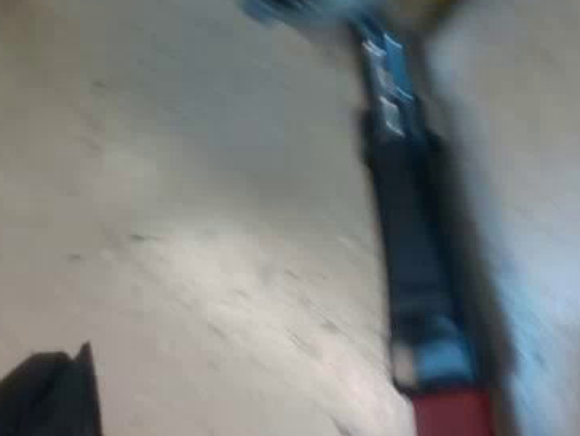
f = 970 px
What's the distance from my viewpoint to the spot at (238, 293)?
[A] 171 millimeters
[B] 90 millimeters
[C] 325 millimeters
[D] 615 millimeters
C
what depth is the spot at (547, 58) at
[A] 1125 millimeters
[B] 2226 millimeters
[C] 287 millimeters
[D] 568 millimeters
C
What depth would a depth sensor at the camera report for the spot at (104, 235)?
[A] 183 millimeters
[B] 349 millimeters
B
